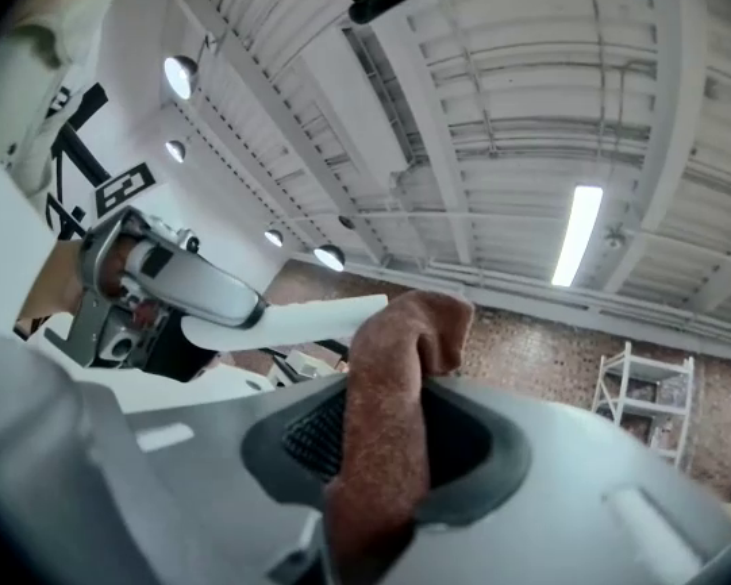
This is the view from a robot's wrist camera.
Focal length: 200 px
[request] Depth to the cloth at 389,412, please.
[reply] 7 centimeters
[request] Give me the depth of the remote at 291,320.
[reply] 12 centimeters
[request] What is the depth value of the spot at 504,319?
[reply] 250 centimeters
